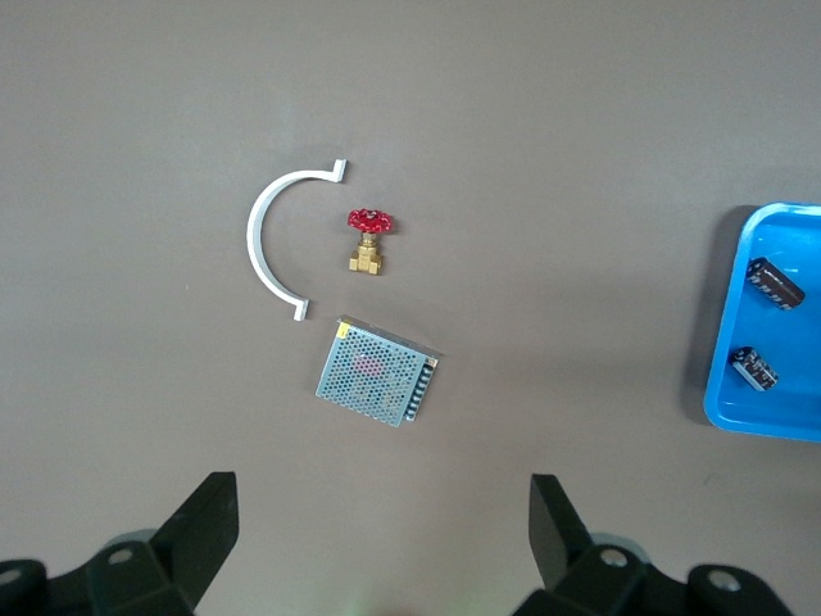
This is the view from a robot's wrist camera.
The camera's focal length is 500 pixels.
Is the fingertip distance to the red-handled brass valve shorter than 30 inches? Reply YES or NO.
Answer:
YES.
